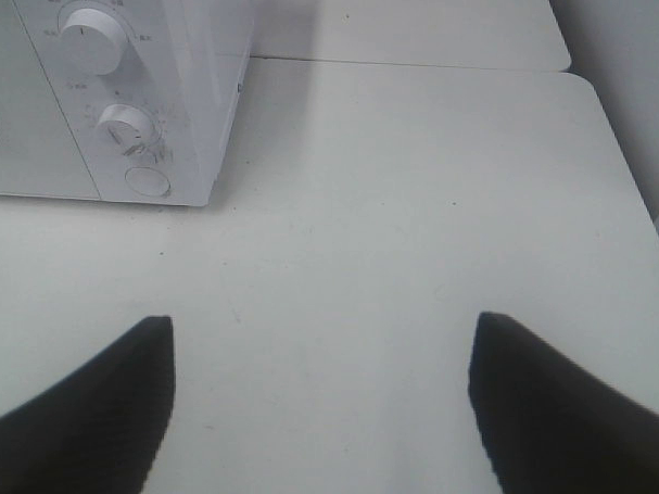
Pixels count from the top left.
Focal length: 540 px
Still short of the round button at [96, 40] after the jaws advance 11 cm straight ahead?
yes
lateral offset of the round button at [96, 40] from the gripper fingers? Use centimeters.
left: 13.3 cm
how far is the white microwave at [110, 73] off the gripper centerline, left or right? Use centimeters.
left: 13.8 cm
How much more must the gripper move forward for its fingers to be level with the white microwave at [110, 73]? Use centimeters.
approx. 27.9 cm
